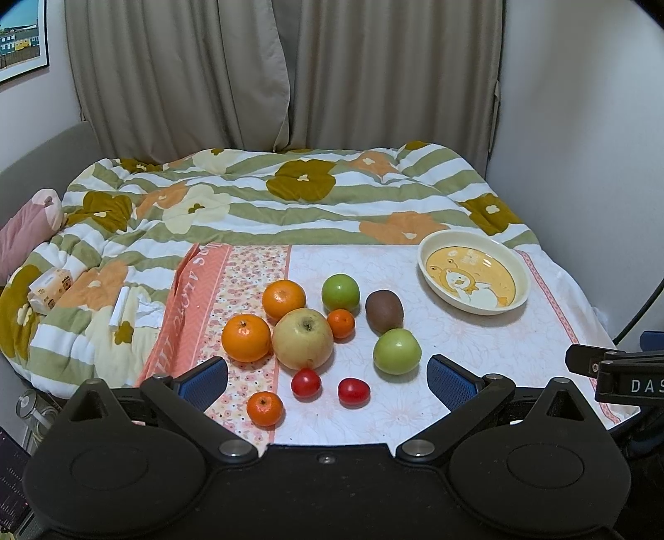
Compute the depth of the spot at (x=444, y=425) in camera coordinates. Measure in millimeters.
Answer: around 70 mm
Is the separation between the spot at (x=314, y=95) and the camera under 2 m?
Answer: yes
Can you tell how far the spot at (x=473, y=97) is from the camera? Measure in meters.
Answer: around 1.179 m
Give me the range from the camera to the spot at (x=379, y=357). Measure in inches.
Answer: around 13.3 in
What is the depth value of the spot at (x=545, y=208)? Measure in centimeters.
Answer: around 99.0 cm
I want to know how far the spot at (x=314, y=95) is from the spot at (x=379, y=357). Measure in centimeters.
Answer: around 129.6 cm
